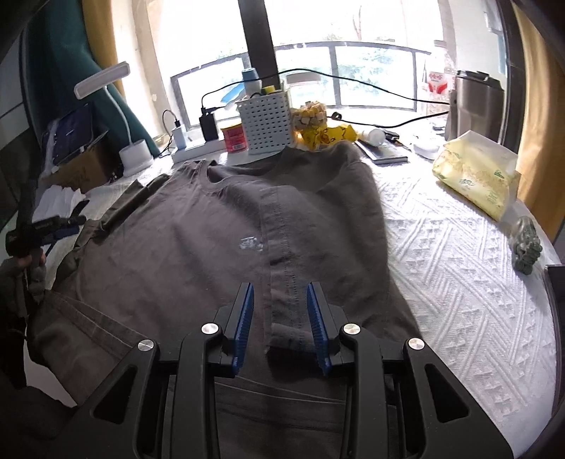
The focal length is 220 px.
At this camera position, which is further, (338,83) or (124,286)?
(338,83)

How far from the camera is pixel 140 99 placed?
1407 millimetres

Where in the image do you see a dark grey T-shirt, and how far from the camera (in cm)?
(219,247), 21.5 cm

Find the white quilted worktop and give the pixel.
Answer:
(458, 268)

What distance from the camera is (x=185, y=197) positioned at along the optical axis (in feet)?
1.056

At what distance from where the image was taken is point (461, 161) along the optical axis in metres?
0.200

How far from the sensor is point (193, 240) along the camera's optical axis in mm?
230

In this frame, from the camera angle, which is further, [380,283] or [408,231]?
[408,231]

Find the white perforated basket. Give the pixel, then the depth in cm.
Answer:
(267,123), 37.0 cm

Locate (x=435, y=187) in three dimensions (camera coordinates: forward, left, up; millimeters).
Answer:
(228, -203, 57)

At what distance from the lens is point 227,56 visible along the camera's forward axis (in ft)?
4.820

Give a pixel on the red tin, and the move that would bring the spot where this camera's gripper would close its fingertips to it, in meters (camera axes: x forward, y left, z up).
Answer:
(235, 136), offset (0.294, 0.094, 0.237)

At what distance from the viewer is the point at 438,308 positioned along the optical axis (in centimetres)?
12.3

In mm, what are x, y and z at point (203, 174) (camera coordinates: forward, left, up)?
(359, 134, 99)

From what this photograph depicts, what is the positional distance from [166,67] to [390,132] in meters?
2.188

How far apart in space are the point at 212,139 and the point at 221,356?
1.658ft

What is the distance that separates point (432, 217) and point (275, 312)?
0.186m

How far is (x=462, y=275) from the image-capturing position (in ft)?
0.441

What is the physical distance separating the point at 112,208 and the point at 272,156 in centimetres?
30.8

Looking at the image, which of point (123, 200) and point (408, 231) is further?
point (123, 200)

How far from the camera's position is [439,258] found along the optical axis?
154 mm
